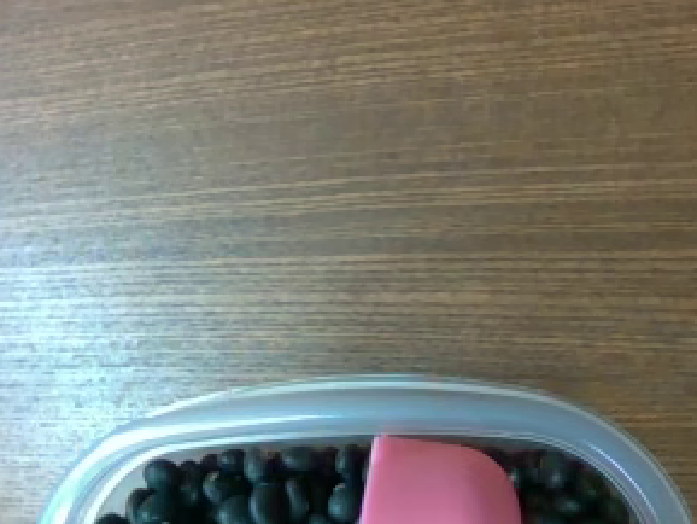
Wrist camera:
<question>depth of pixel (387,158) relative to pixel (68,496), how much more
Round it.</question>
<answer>around 0.07 meters</answer>
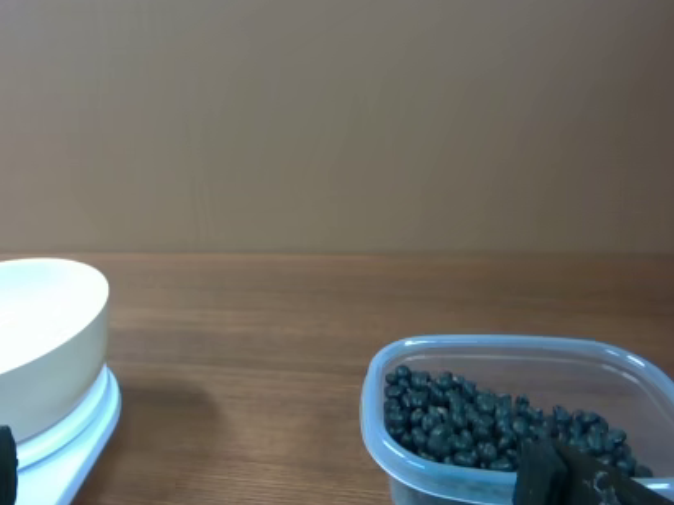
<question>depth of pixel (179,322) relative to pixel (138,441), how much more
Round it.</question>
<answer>around 0.15 meters</answer>
